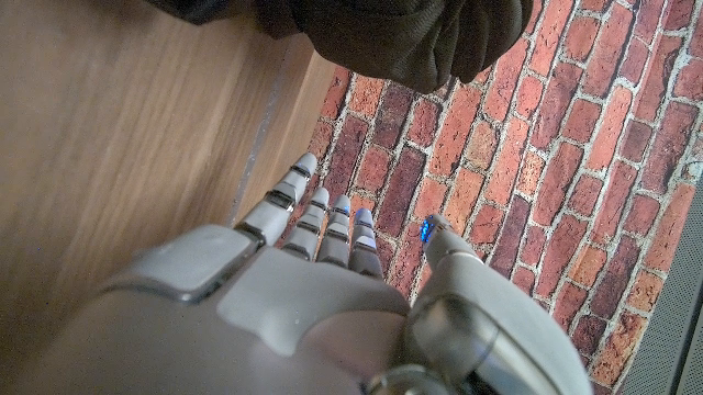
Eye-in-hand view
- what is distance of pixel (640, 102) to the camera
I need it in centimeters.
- 56.2 cm
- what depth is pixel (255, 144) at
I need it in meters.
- 0.239 m
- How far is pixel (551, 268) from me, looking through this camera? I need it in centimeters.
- 59.1 cm
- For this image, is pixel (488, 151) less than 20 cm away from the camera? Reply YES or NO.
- NO
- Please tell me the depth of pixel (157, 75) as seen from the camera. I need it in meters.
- 0.110 m
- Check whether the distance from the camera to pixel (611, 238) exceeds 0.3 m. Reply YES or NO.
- YES
